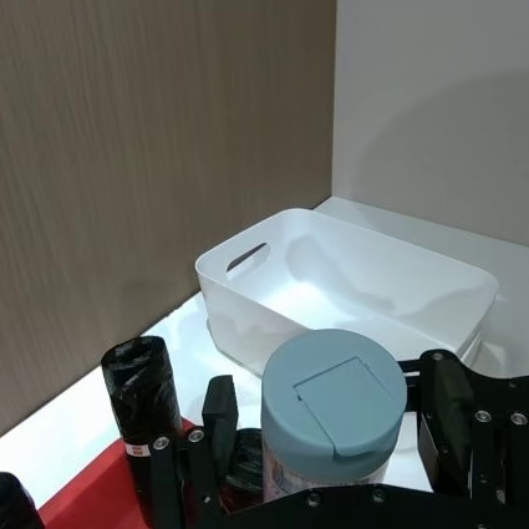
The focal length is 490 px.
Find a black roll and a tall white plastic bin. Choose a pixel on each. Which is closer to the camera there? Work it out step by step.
Black roll: at (137, 370), depth ≈ 34.6 cm
Tall white plastic bin: at (304, 270), depth ≈ 70.2 cm
Compare the depths: 34.6 < 70.2
Closer: black roll
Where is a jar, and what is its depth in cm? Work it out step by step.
Pixel: (334, 391)
Edges: (261, 416), (403, 411)
Size in the image = √((403 - 261)² + (416 - 411)²) = 142 px
Actual size ≈ 4.8 cm
Depth = focal length · actual size / size in the image = 490 · 4.8 / 142 = 16.6 cm
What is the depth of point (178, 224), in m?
0.630
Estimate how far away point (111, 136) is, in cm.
51.0
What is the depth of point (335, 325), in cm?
63.8
